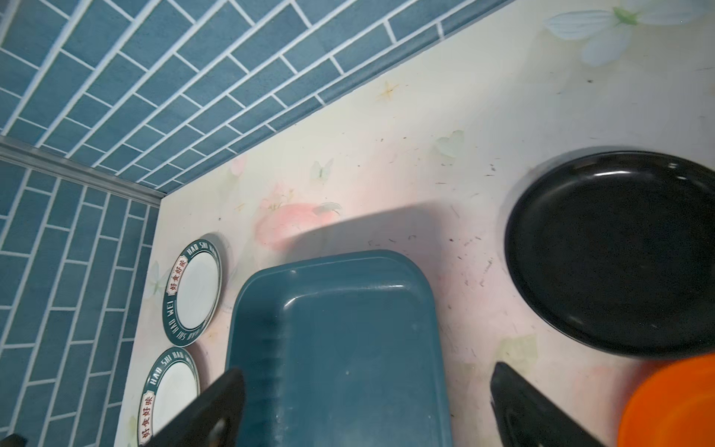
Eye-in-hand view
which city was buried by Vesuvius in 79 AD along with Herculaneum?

Pompeii was buried in that eruption.

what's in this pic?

A pale floral-patterned surface beside blue tiled walls, with a teal tray, two small lettered plates, a black plate and part of something orange.

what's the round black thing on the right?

a plate

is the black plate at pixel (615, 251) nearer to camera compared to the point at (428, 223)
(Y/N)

Y

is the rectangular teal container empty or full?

looks empty

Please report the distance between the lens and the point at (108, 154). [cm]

54.8 cm

